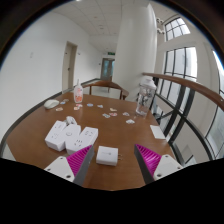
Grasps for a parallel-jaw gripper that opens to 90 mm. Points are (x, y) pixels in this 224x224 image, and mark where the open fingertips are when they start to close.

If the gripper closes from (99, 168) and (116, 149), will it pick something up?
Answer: Yes

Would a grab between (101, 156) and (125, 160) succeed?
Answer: No

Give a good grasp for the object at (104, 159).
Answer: [[93, 155], [120, 159]]

